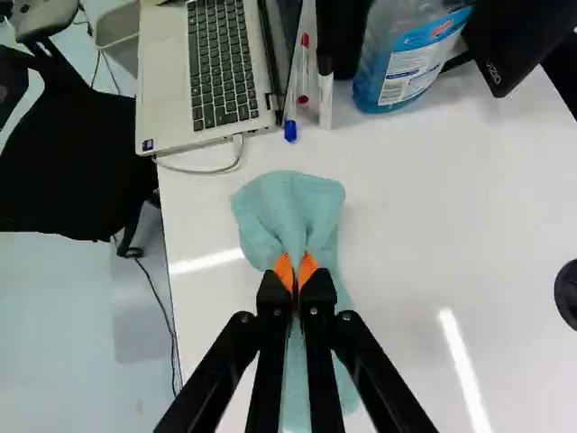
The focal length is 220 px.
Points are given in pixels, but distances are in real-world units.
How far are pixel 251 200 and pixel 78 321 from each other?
5.072 feet

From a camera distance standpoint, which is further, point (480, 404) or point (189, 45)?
point (189, 45)

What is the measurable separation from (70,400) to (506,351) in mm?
1776

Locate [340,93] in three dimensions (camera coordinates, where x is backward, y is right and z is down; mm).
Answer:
(-322, 66, -197)

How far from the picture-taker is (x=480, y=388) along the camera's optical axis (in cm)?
22.6

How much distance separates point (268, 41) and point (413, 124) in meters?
0.262

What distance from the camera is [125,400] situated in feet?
3.308

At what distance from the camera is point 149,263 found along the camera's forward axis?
112.6cm

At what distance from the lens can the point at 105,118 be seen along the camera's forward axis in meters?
0.650

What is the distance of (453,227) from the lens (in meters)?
0.264

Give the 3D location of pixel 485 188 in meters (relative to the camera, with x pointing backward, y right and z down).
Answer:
(-0.269, 0.239, -0.045)

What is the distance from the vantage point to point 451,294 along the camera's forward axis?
0.815 ft

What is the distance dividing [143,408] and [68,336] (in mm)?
572

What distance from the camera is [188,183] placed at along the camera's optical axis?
1.038 feet

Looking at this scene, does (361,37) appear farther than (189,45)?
No

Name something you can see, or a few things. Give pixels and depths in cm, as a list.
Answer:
- white-topped table (433,225): 26.7 cm
- silver laptop (167,86): 34.4 cm

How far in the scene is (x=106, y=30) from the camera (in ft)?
3.376

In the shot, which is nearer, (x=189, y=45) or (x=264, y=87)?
(x=264, y=87)
